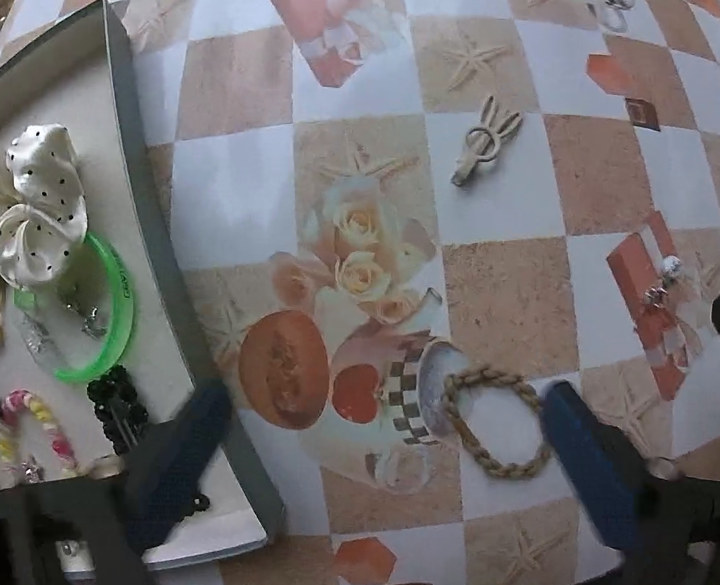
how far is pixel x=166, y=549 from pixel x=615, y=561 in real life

Just about 24.6 cm.

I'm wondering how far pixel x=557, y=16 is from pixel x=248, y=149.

20.2 cm

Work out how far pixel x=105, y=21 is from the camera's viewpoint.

It's about 14.9 cm away.

